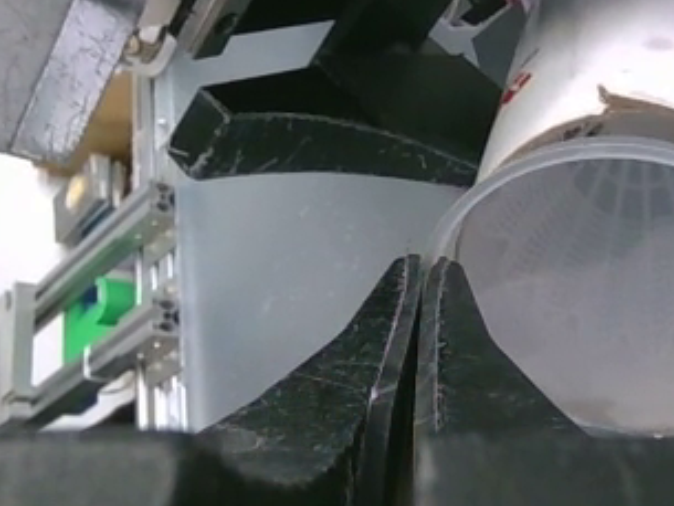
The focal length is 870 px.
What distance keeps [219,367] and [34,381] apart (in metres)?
0.366

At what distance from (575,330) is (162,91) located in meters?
0.798

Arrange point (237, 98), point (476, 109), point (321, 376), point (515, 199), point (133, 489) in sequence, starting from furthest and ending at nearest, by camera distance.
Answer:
point (476, 109) → point (237, 98) → point (515, 199) → point (321, 376) → point (133, 489)

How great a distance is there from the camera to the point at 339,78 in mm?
213

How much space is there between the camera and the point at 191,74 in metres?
0.864

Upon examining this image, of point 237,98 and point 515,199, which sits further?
point 237,98

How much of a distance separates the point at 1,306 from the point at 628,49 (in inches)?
38.14

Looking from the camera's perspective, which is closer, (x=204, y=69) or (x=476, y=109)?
(x=476, y=109)

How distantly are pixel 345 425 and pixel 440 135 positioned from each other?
0.144 metres

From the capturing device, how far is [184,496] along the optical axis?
1.44 inches

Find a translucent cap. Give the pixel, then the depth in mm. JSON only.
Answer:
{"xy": [641, 288], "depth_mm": 158}

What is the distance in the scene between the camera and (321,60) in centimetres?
21.6

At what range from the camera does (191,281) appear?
0.793 meters

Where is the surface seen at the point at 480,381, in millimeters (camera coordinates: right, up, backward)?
(15, -13, -92)

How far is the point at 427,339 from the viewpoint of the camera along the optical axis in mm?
108

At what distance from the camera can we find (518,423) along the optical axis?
81mm

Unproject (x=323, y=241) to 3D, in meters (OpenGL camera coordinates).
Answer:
(-0.009, 0.009, -0.647)

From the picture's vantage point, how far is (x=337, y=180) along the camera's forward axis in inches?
25.49
